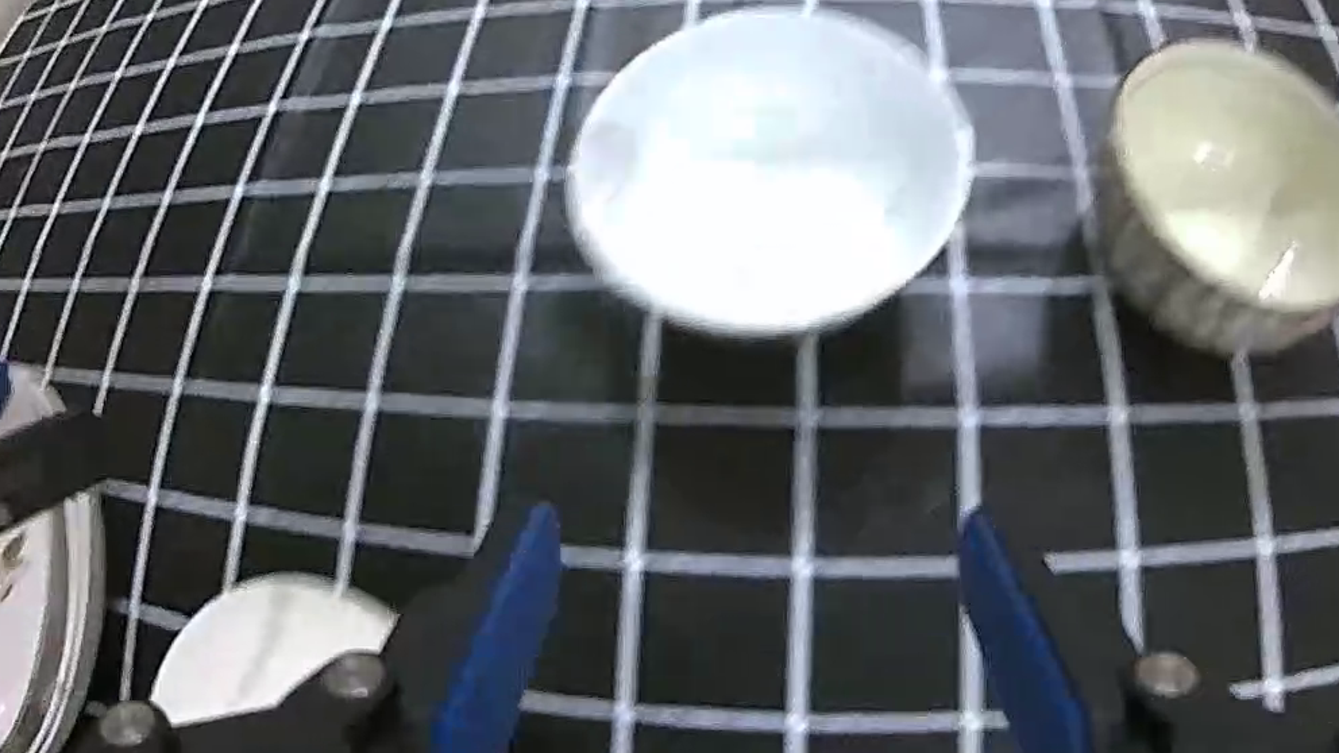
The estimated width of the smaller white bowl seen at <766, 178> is 0.118 meters.
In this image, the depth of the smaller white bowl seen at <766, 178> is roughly 0.281 meters.
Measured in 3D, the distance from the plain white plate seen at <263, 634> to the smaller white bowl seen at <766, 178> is 0.222 meters.
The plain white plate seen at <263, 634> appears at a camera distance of 0.201 meters.
